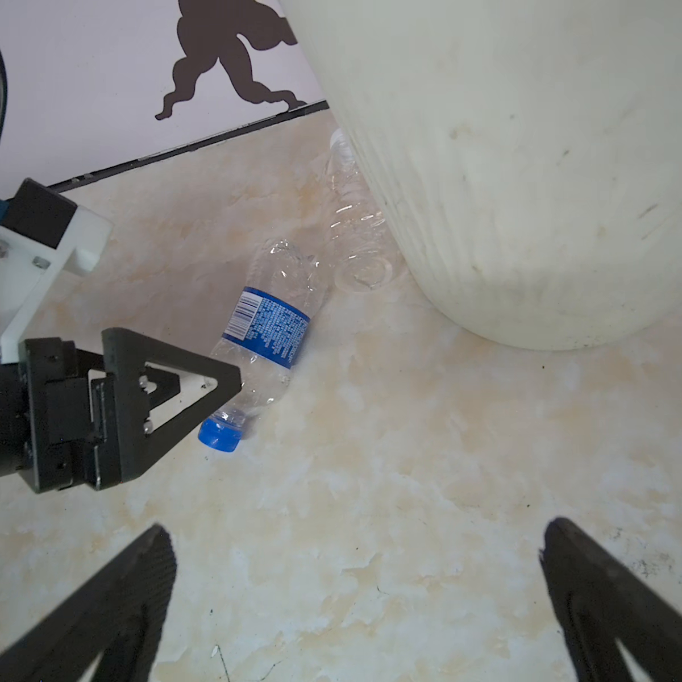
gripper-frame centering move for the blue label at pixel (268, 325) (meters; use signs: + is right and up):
-0.06, -0.04
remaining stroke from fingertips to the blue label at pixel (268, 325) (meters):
0.19
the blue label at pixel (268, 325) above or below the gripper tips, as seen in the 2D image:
above
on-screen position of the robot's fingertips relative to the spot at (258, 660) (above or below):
above
